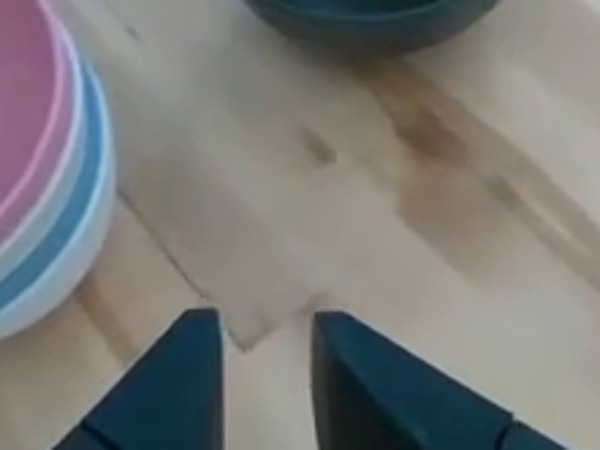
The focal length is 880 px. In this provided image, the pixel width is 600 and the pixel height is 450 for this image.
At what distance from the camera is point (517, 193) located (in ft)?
1.25

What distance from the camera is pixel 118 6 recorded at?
0.45 m

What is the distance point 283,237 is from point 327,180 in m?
0.03

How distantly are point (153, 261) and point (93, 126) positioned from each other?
8.8cm

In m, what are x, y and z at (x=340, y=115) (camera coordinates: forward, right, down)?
(0.407, 0.017, -0.050)

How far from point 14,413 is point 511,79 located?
0.26 metres

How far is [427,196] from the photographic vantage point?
0.39m

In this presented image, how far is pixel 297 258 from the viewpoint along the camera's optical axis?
38.4 centimetres

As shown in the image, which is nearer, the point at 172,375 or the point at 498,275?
the point at 172,375

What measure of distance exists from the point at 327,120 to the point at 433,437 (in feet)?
1.11

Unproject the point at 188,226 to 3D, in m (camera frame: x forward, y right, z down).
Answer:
(0.396, -0.051, 0.000)

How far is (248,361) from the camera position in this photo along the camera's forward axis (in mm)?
369

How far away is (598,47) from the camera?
40.4 centimetres

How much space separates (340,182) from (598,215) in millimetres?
106

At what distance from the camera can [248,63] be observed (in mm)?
425

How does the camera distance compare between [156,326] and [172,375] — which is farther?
[156,326]

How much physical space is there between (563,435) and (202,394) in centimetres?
29.1

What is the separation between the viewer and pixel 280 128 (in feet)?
1.34

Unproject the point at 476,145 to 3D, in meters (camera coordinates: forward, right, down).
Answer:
(0.394, 0.075, -0.035)

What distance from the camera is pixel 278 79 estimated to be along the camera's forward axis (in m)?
0.42
